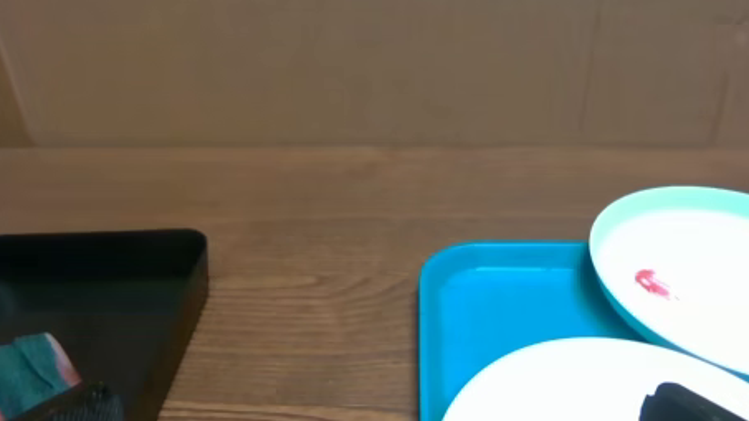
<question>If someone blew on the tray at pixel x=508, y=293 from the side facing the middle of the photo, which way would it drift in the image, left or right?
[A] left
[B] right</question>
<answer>B</answer>
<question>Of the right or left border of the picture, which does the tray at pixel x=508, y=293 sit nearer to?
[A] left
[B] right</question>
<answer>B</answer>
